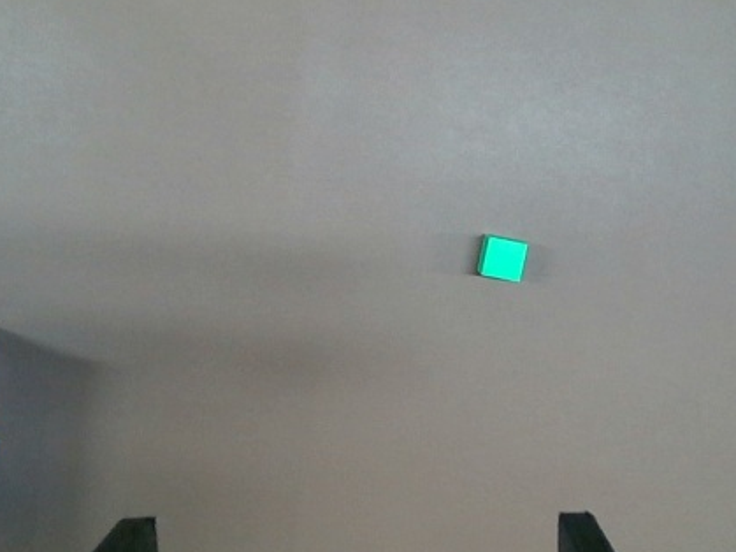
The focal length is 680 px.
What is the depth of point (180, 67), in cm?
61.1
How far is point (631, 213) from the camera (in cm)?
62.8
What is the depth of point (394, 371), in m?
0.653
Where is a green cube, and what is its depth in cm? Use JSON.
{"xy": [503, 254], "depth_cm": 60.1}
